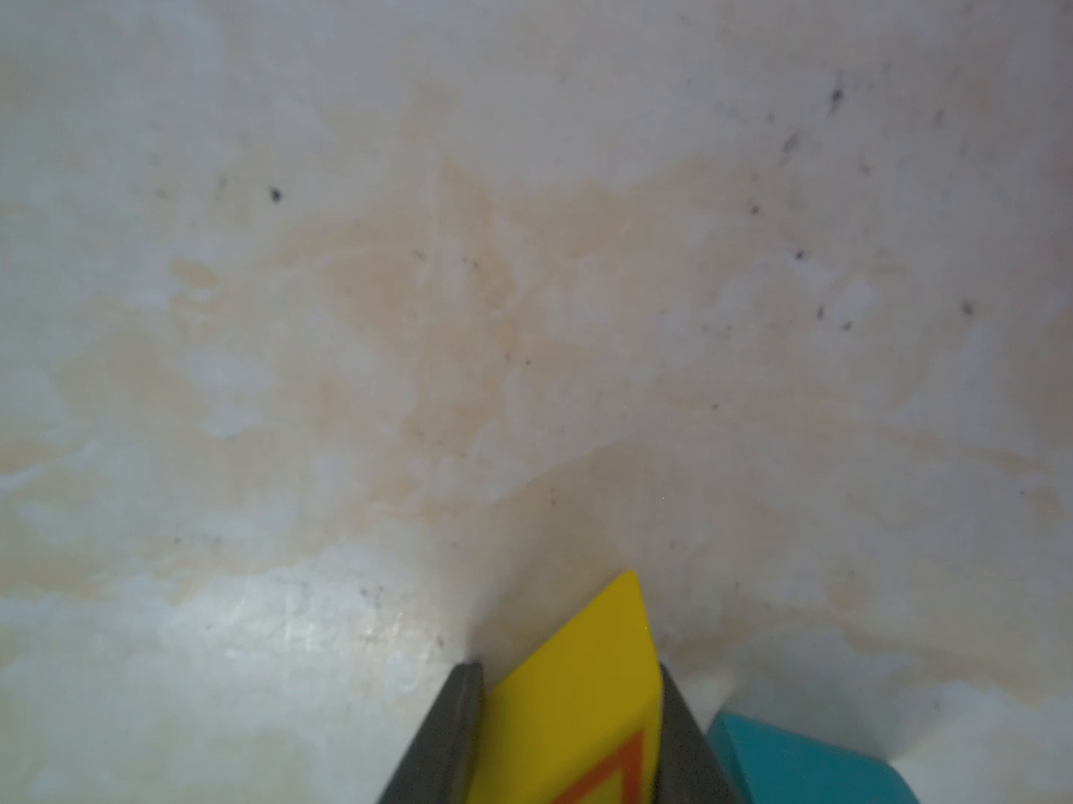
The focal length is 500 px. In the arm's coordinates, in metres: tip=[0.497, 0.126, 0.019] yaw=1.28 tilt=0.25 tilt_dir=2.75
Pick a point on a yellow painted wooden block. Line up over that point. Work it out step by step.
Yellow painted wooden block: pixel (578, 687)
Where the gripper would land: (565, 675)
Offset right in the image: about 0.002 m
Offset up in the image: about 0.009 m, ignoring height (the point only appears below the landing spot because of the viewpoint)
Image right, in the arm's axes = (cos(yaw), sin(yaw)) = (cos(1.28), sin(1.28)) = (0.287, 0.958)
Image up, in the arm's axes = (-sin(yaw), cos(yaw)) = (-0.958, 0.287)
Move = offset right * image right + offset up * image up = 0.002 * (0.287, 0.958) + 0.009 * (-0.958, 0.287) = (-0.008, 0.004) m
Target = tip + move = (0.497, 0.126) + (-0.008, 0.004) = (0.489, 0.130) m
Distance to move = sqrt((-0.008)^2 + 0.004^2) = 0.009 m
Lined up before moving (within 0.02 m)? 0.009 < 0.02, so yes
